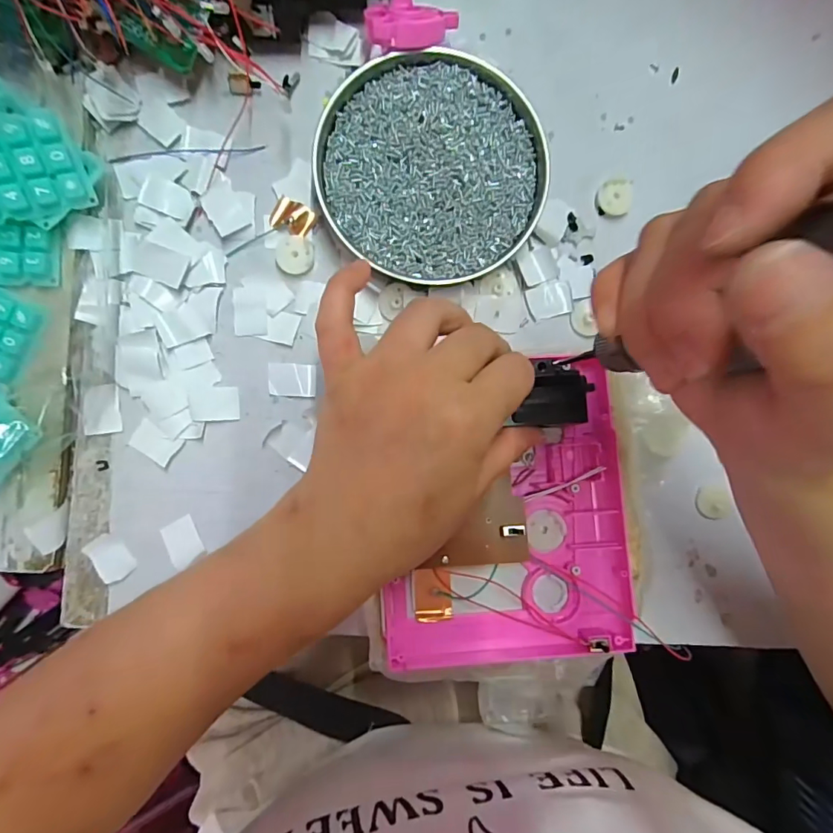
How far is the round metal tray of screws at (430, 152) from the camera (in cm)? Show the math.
Edges: (433, 47), (433, 287)
Real size: about 14.7 cm
Apparent size = 287 - 47 = 240 px
Focal length: about 480 px
Depth = focal length * real size / apparent size = 480 * 14.7 / 240 = 29.4 cm
